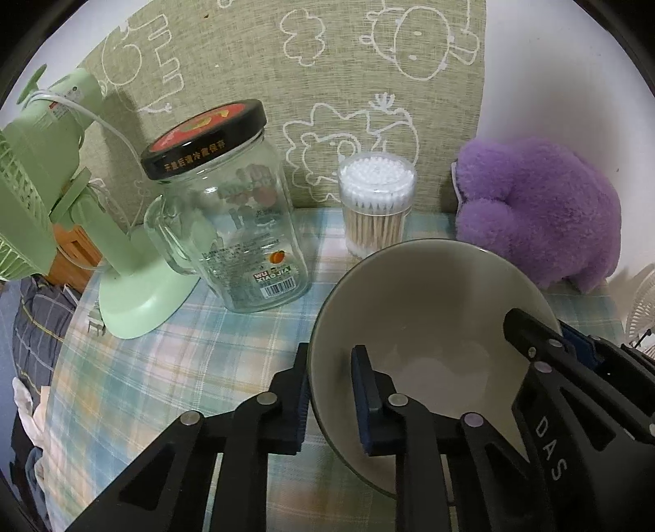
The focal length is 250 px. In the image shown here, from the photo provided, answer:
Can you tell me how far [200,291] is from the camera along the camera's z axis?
21.3cm

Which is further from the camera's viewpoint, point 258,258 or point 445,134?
point 445,134

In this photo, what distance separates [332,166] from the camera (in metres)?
0.226

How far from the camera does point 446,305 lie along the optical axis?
144mm

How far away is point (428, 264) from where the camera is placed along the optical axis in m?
0.135

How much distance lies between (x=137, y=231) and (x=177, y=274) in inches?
5.04

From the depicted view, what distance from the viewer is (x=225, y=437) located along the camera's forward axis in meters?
0.063

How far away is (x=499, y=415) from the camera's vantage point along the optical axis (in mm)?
109

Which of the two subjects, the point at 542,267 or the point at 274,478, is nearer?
the point at 274,478

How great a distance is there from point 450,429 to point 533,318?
78 mm

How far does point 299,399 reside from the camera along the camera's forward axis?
80 mm

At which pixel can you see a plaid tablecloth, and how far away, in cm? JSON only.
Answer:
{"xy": [172, 368], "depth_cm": 17.1}

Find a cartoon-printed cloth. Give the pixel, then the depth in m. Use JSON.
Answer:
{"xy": [310, 82], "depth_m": 0.156}

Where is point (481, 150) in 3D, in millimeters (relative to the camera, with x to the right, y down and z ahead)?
(120, -107, 151)

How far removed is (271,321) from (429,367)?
0.392 ft

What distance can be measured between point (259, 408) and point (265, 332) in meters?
0.116

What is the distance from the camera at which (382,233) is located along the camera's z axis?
0.182m

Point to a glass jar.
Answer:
(233,228)

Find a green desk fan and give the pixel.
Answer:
(61, 204)

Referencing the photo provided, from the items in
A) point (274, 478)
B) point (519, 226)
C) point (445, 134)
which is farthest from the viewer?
point (445, 134)

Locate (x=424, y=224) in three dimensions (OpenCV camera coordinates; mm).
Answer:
(93, -60, 230)
